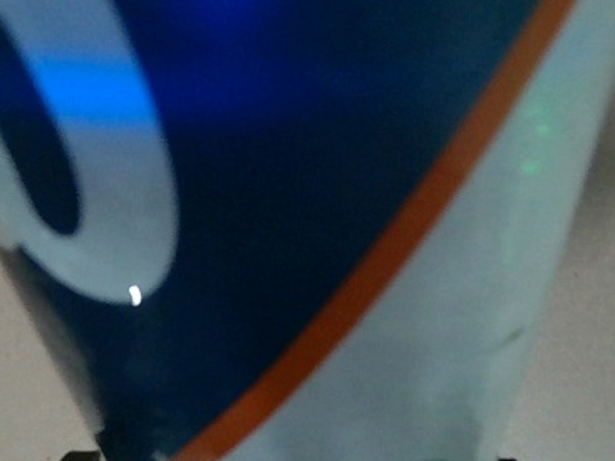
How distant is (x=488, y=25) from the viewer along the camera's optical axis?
0.088 meters

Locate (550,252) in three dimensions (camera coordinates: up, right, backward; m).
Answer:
(-0.005, 0.051, -0.134)

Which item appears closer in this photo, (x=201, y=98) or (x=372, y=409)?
(x=201, y=98)

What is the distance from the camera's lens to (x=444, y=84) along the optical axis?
0.087m

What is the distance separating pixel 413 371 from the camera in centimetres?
10.5

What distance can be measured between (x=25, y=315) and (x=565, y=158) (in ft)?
0.437

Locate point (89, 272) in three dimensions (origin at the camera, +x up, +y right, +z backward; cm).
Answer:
(-0.6, -3.2, -9.7)

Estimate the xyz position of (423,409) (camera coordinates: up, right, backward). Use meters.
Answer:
(-0.031, 0.020, -0.110)

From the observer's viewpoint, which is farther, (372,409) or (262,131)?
(372,409)

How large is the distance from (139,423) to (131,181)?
0.153ft

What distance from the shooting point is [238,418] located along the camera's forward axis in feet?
0.339

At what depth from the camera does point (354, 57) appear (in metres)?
0.079

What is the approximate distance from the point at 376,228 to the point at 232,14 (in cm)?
3.4

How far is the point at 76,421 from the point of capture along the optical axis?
20.1 centimetres

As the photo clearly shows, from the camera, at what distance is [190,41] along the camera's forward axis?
7.6 cm

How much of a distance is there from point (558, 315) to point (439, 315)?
0.072m

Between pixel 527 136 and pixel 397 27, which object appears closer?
pixel 397 27

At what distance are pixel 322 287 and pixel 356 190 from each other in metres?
0.015

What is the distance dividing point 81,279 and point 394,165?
0.049 m

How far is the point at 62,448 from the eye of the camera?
212mm

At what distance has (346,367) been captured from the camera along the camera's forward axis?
3.93 inches
